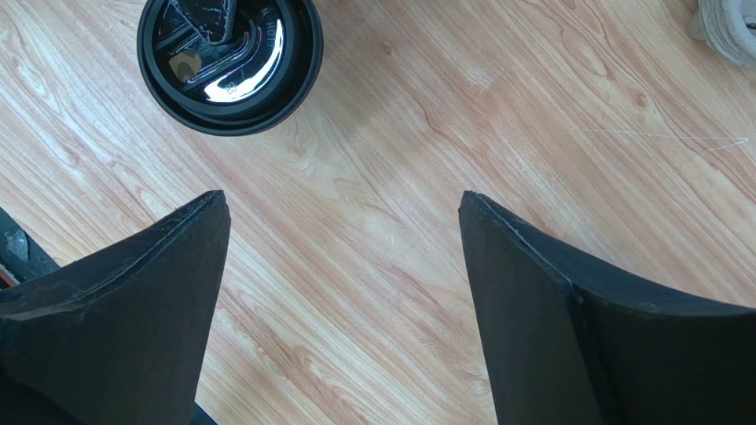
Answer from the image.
Q1. How far should the end effector advance along its axis to be level with the cup located at (268,94)? Report lengths in cm. Leave out the unit.
A1. 8.4

Q2. Gripper pointing at the cup located at (268,94) with under 2.6 cm of offset from its axis?
A2. no

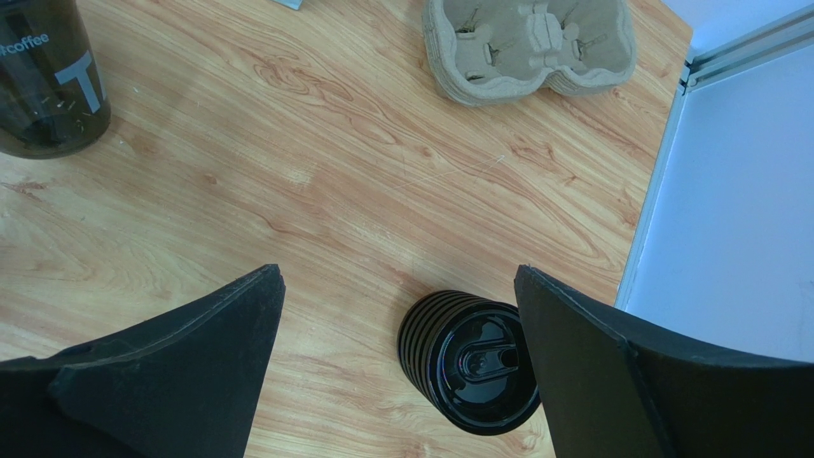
Q3. How far should the end effector advance along its axis to be level with the black cup lids located at (475,360)? Report lengths in cm. Leave out the unit.
A3. 3.1

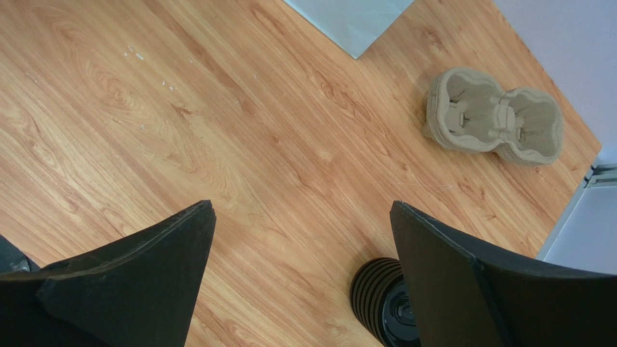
Q4. How far should the end effector advance along its axis to be level with the brown moulded-pulp cup carrier located at (496,119)? Report lengths in cm. Leave out the unit.
A4. 23.2

